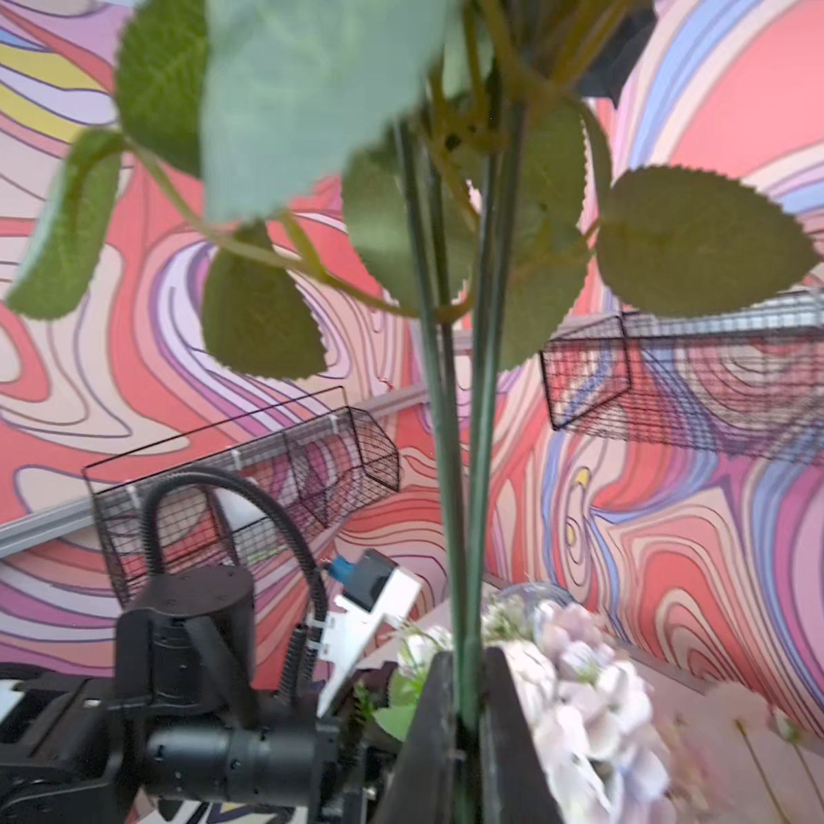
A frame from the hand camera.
whats closer to the camera the leaf seen at (40, 304) or the stem seen at (736, 722)
=> the leaf
Work out how long the leaf seen at (40, 304) is. Use mm. Roughly is fine.
=> approx. 32 mm
